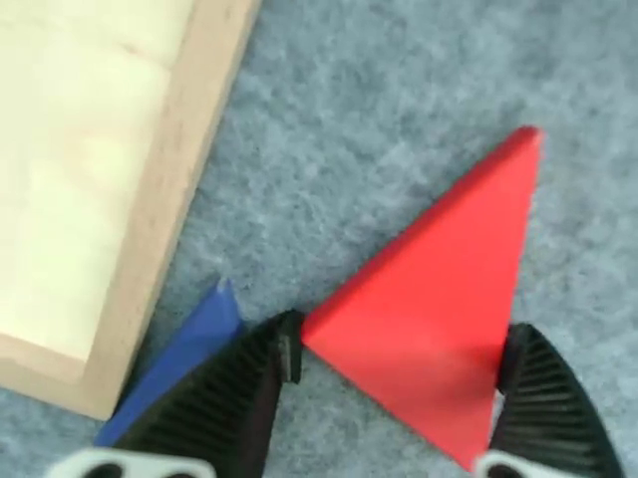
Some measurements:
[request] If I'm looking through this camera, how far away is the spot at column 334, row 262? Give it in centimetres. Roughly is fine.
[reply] Depth: 11 cm.
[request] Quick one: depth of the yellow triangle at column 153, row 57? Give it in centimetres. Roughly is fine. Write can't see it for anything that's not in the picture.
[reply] can't see it
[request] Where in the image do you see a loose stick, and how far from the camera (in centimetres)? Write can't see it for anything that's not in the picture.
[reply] can't see it
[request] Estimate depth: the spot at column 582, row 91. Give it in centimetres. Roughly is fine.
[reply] Roughly 9 cm from the viewpoint.
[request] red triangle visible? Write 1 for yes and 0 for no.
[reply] 1
